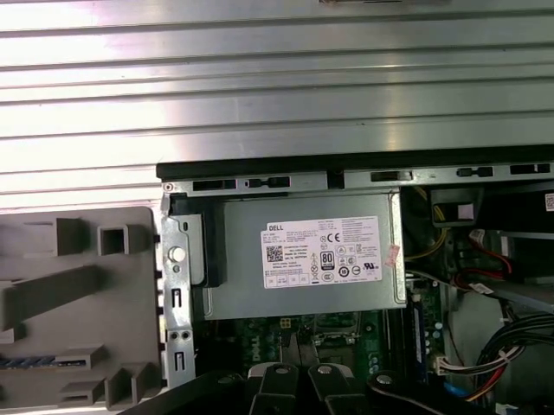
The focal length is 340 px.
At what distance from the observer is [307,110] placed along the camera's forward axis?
389 mm

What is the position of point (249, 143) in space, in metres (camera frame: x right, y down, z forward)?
(-0.031, -0.077, 0.386)

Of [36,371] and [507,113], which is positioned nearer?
[36,371]

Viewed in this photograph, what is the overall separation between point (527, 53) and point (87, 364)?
595 mm

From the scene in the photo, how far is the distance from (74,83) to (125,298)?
24.9cm

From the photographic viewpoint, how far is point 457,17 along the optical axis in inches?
15.59

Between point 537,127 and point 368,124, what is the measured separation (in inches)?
7.80

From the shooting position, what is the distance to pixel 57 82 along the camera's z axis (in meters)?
0.384

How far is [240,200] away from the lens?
0.733 feet

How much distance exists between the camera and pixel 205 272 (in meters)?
0.211

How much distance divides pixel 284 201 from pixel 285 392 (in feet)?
0.468

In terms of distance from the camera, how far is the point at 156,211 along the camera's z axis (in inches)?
14.95

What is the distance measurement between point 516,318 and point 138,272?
384mm

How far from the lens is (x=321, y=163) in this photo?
0.214 meters

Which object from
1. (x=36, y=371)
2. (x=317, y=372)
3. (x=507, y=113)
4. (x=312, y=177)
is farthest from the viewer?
(x=507, y=113)

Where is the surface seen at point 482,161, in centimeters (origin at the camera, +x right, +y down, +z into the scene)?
(13.1, -3.2, 21.7)

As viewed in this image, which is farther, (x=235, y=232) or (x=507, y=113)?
(x=507, y=113)

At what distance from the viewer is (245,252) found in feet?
0.729

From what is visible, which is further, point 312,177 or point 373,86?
point 373,86

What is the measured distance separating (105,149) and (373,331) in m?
0.356

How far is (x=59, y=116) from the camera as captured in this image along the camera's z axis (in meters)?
0.382

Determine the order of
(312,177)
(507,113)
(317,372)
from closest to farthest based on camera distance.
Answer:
(317,372) < (312,177) < (507,113)

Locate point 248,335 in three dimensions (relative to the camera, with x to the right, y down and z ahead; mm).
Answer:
(-30, 130, 361)
